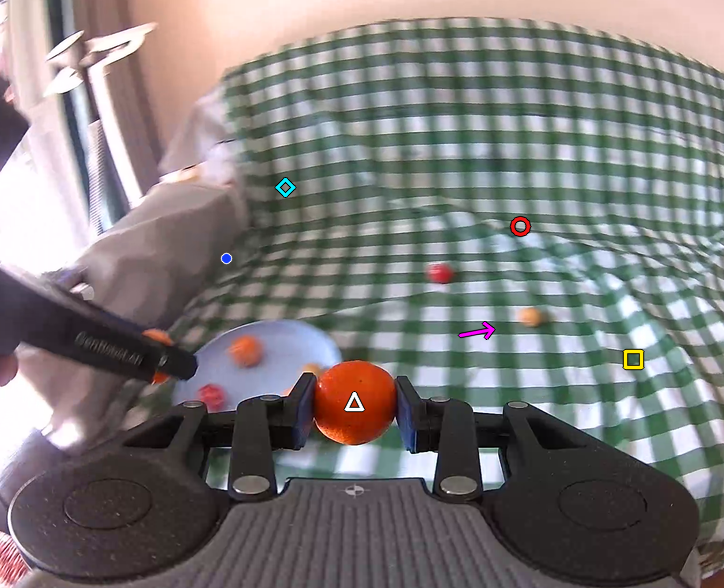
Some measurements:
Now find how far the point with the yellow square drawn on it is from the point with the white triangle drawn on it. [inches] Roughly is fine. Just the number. 16
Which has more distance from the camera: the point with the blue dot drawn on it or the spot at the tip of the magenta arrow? point with the blue dot drawn on it
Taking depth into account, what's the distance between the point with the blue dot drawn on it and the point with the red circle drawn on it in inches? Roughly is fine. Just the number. 22
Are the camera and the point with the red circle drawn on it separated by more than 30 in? no
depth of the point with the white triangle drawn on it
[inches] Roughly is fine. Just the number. 5
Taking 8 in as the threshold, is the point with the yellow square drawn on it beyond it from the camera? yes
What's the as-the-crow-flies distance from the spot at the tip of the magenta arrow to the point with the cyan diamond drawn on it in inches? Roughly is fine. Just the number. 21
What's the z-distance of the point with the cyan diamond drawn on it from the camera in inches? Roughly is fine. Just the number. 29
